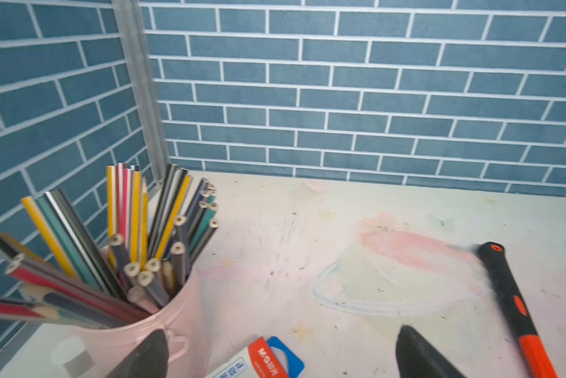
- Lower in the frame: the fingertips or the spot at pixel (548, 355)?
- In the frame, the spot at pixel (548, 355) appears lower than the fingertips.
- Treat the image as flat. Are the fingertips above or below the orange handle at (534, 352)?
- The fingertips appear above the orange handle at (534, 352) in the image.
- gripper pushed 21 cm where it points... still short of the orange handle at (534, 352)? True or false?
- false
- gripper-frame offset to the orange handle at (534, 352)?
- In the end effector's own frame, reaching the orange handle at (534, 352) takes a move of 250 mm to the right, 171 mm down and 100 mm forward.
